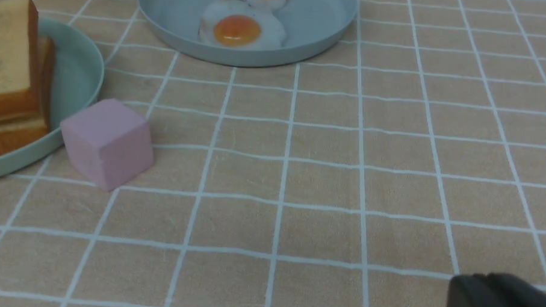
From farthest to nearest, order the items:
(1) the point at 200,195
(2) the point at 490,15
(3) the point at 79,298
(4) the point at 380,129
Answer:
1. (2) the point at 490,15
2. (4) the point at 380,129
3. (1) the point at 200,195
4. (3) the point at 79,298

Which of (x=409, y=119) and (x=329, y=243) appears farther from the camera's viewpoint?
(x=409, y=119)

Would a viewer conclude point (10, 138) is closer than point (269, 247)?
No

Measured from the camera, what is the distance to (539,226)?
12.27 inches

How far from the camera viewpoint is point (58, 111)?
0.361 m

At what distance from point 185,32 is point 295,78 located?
0.105 meters

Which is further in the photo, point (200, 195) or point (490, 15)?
point (490, 15)

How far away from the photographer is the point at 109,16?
1.545 ft

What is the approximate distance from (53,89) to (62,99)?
1.4 cm

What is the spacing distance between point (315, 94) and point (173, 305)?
0.200m

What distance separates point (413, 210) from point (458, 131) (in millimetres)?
87

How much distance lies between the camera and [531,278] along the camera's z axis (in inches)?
11.15

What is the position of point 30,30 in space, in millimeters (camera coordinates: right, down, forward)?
(-155, -78, 354)

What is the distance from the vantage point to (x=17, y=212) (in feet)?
0.981

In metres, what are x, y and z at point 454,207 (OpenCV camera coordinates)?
(0.106, 0.032, 0.319)

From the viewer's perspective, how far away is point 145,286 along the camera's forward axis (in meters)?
0.267

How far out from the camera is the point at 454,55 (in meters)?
0.449

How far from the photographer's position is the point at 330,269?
0.280 metres

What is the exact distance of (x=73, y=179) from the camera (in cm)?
32.0

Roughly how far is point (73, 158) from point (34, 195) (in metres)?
0.030

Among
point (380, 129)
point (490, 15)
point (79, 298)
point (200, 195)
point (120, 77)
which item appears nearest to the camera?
point (79, 298)

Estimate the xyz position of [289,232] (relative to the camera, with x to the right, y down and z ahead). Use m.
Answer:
(0.009, 0.044, 0.298)

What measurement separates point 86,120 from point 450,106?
24.8 cm
